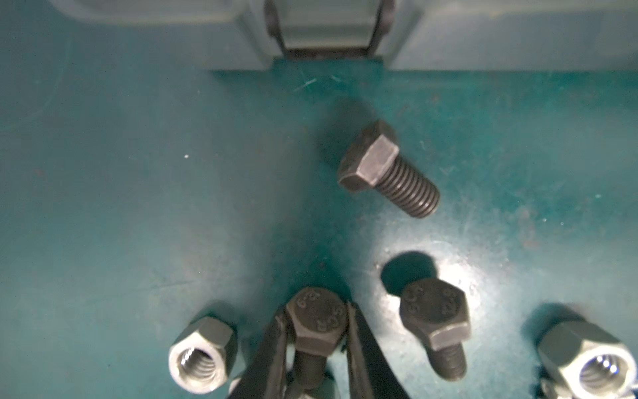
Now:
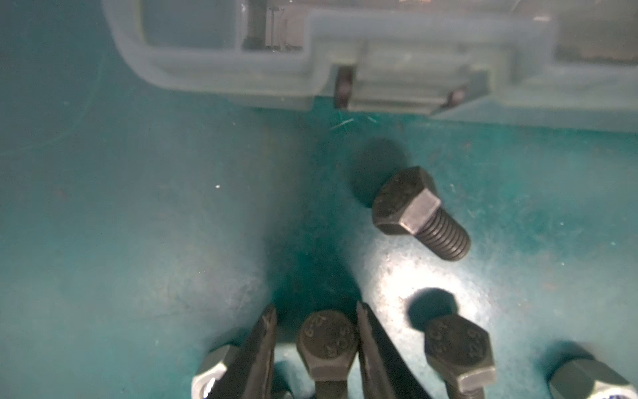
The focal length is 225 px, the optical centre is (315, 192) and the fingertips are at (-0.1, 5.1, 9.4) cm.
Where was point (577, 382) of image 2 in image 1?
[564, 343]
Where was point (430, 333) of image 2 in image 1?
[405, 296]
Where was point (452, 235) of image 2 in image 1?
[418, 188]
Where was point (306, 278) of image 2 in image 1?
[280, 245]
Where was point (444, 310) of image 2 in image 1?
[422, 274]
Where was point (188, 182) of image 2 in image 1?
[159, 154]
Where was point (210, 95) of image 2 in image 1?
[174, 64]
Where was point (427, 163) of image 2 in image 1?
[395, 120]
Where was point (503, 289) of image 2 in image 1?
[482, 249]
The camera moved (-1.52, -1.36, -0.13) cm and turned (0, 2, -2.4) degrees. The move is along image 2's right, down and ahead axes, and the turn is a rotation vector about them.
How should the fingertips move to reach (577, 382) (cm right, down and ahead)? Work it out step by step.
Same point in image 1: (564, 343)
Lens distortion: small
With the camera's turn undone = (564, 343) rotated by (0, -2, 2.4) degrees = (541, 347)
Parallax in x = 541 - 577 = -36 px
Pixels from centre = 541 - 315 = 226 px
Depth = (focal length * move right - pixels from centre * move ahead) / parallax = (225 * (-1.52) - 226 * (-0.13)) / (-36) = (-342 - (-29.38)) / (-36) = -312.62 / (-36) = 8.7 cm
Right of the camera: about 10.1 cm
Down from the camera: about 6.9 cm
From the fingertips = (right, down, depth) - fingertips = (10.1, 6.9, 8.7) - (-0.1, 5.1, 9.4) = (10.2, 1.8, -0.7) cm
Between the fingers? no
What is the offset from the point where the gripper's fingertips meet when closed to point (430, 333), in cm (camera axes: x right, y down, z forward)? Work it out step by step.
Same point in image 1: (405, 296)
Lens distortion: small
With the camera's turn undone = (405, 296) rotated by (0, -2, 2.4) degrees = (392, 298)
Parallax in x = 392 - 430 = -38 px
Pixels from centre = 392 - 315 = 77 px
Depth = (focal length * move right - pixels from centre * move ahead) / parallax = (225 * (-1.52) - 77 * (-0.13)) / (-38) = (-342 - (-10.01)) / (-38) = -331.99 / (-38) = 8.7 cm
Right of the camera: about 4.5 cm
Down from the camera: about 5.2 cm
From the fingertips = (right, down, depth) - fingertips = (4.5, 5.2, 8.7) - (-0.1, 5.1, 9.4) = (4.6, 0.1, -0.7) cm
Between the fingers? maybe
